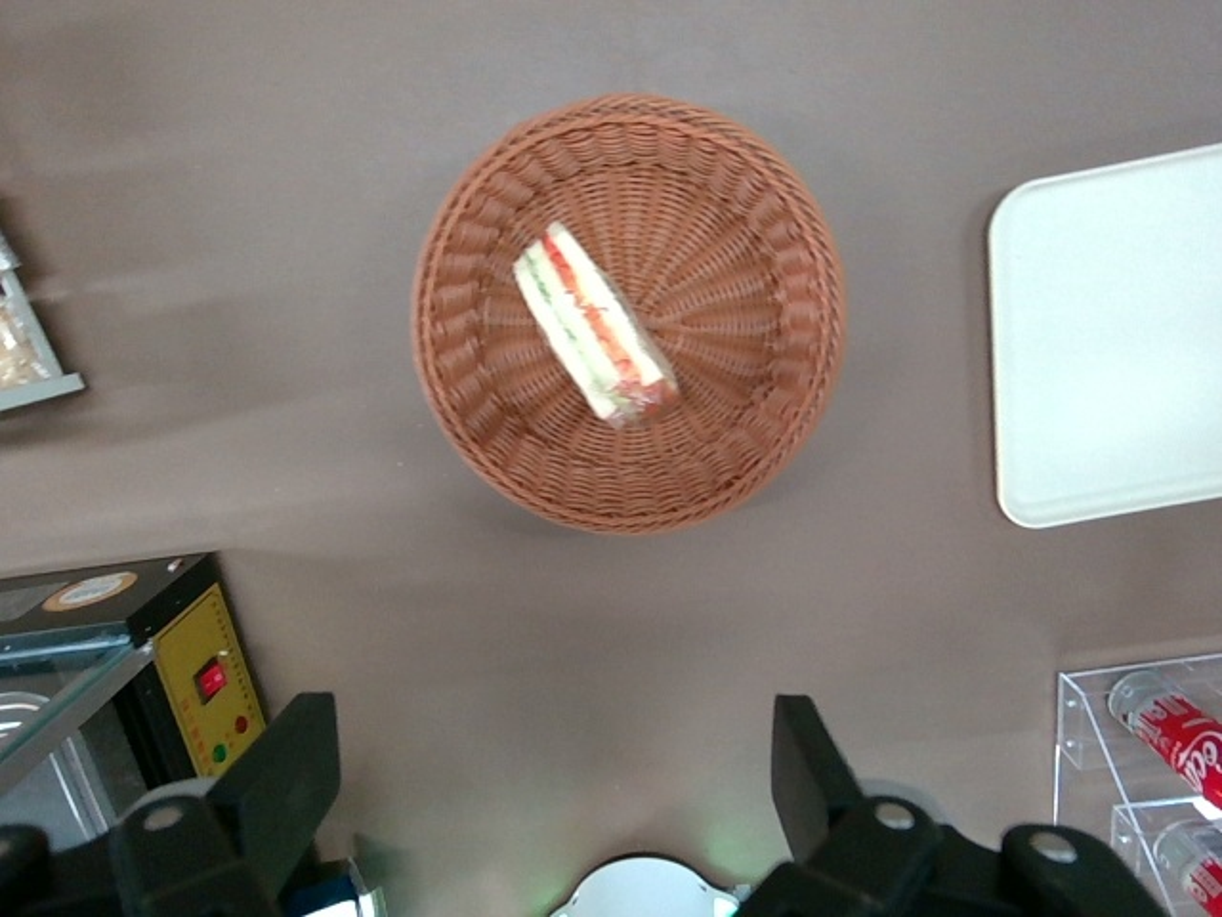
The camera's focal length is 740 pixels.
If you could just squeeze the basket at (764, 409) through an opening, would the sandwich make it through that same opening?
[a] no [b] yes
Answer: b
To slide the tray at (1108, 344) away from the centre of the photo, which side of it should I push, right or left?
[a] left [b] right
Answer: a
